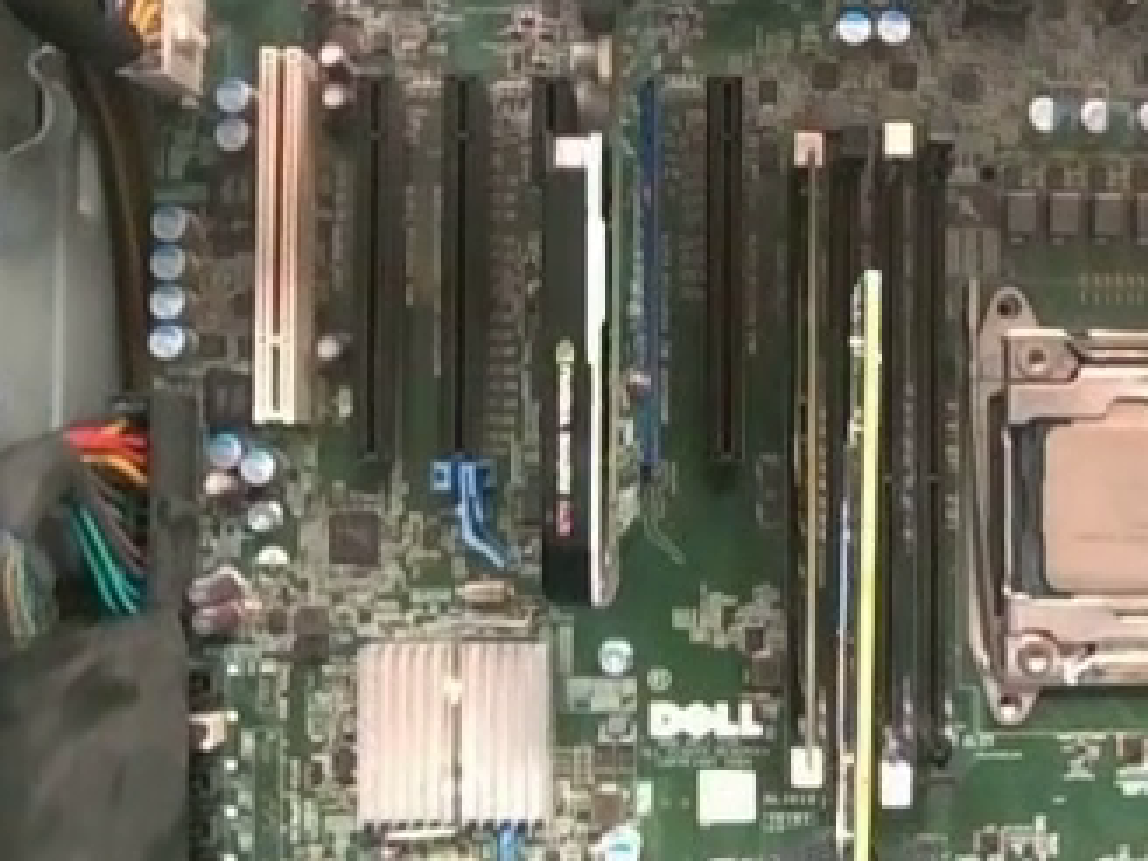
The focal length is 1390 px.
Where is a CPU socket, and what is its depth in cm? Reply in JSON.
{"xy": [1132, 544], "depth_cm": 32.3}
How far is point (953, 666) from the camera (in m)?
0.33
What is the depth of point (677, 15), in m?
0.33
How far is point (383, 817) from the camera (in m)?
0.31
